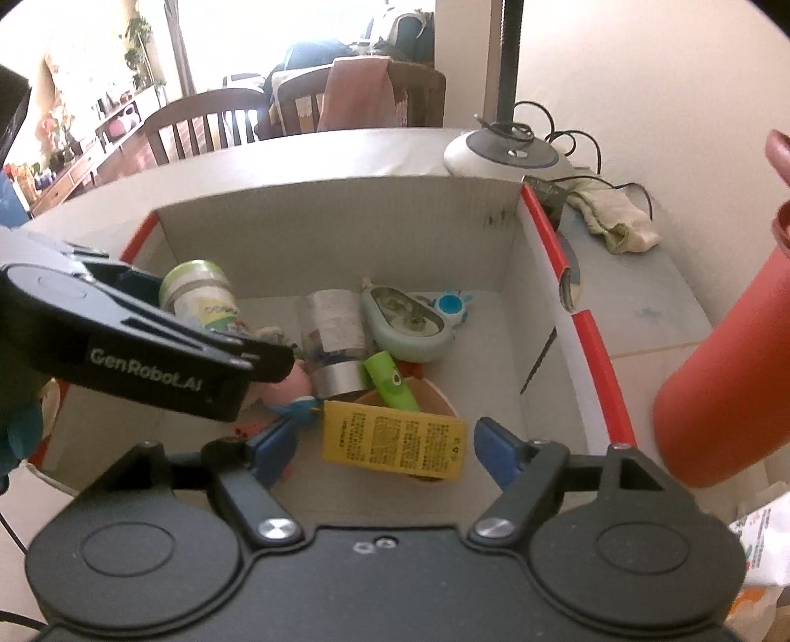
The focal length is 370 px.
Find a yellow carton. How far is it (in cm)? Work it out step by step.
Pixel: (423, 444)
Edges: (323, 430), (464, 450)
Size in the image = sqrt((464 - 323)**2 + (450 - 430)**2) = 142 px
Physical size ~ 6.9 cm
Distance from the camera = focal length * physical size / size in the image = 370 * 6.9 / 142 = 18.0 cm
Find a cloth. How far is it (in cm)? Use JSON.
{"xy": [358, 97], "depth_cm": 81.4}
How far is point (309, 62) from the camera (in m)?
1.584
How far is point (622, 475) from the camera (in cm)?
7.4
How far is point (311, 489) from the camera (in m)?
0.209
